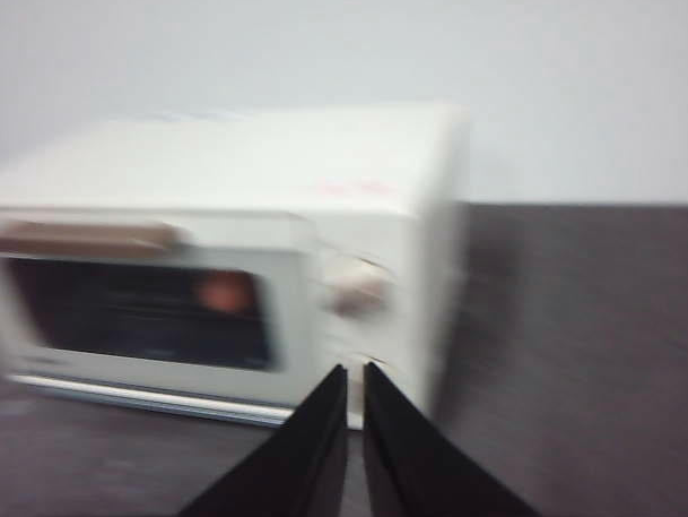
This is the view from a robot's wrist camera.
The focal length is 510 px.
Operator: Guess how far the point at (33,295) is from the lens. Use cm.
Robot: Roughly 42.6 cm.
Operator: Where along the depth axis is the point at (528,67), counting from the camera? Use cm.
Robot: Roughly 61.6 cm.
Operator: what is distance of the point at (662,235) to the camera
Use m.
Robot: Approximately 0.588 m.
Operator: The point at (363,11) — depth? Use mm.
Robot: It's roughly 634 mm from the lens.
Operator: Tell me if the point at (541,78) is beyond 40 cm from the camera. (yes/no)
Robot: Yes.
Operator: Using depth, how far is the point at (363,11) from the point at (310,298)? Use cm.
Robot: Straight line: 46.3 cm.
